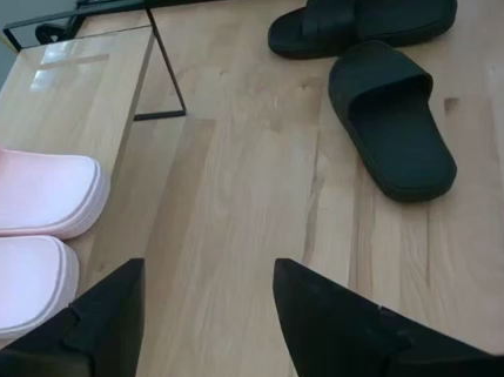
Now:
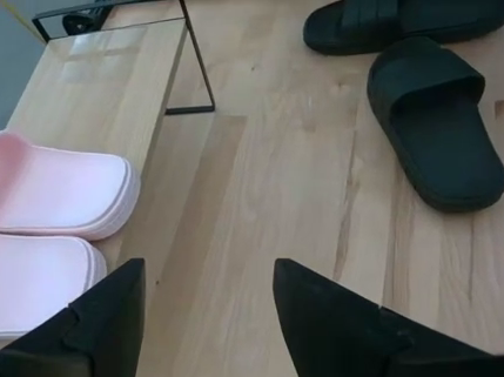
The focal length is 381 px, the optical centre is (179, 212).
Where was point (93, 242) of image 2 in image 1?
[65, 240]
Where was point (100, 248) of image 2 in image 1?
[72, 246]
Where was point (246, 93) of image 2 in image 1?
[215, 97]
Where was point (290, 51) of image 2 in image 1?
[256, 56]
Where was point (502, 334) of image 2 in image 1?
[457, 313]
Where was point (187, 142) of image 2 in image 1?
[159, 146]
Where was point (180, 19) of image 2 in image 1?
[147, 28]
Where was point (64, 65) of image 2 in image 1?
[35, 73]
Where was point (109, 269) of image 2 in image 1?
[86, 267]
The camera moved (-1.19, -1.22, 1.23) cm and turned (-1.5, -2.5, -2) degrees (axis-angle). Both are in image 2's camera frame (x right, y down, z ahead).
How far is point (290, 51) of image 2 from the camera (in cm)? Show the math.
In image 1: (256, 56)
Lens distortion: small
With the camera's turn undone = (256, 56) rotated by (1.5, 2.5, 2) degrees = (280, 46)
Parallax in x = 280 − 290 = -10 px
Pixels from centre = 280 − 179 = 101 px
Depth = (focal length × move right − pixels from centre × move ahead) / parallax = (381 × (-1.19) − 101 × 1.23) / (-10) = (-453.39 − 124.23) / (-10) = -577.62 / (-10) = 57.8 cm
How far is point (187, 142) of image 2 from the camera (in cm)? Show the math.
In image 1: (159, 146)
Lens distortion: small
With the camera's turn undone = (159, 146) rotated by (1.5, 2.5, 2) degrees = (178, 135)
Parallax in x = 178 − 187 = -9 px, too small to triangulate
Depth by eye ≈ 54.5 cm
